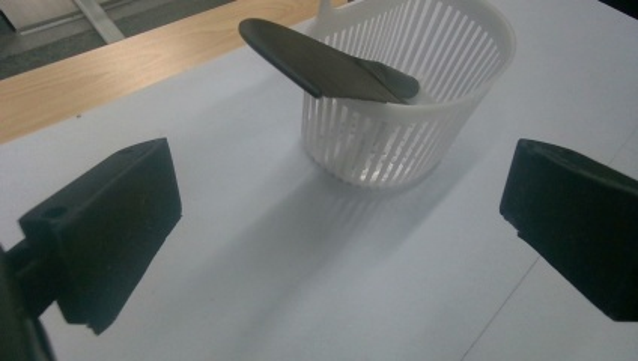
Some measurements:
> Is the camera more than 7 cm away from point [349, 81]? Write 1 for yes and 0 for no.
1
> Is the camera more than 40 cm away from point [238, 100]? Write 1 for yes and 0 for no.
0
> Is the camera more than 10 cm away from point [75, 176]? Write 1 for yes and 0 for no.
1
